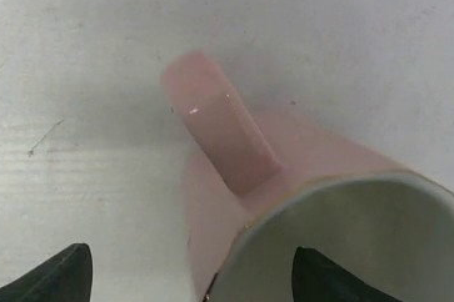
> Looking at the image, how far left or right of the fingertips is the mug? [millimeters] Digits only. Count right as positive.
+22
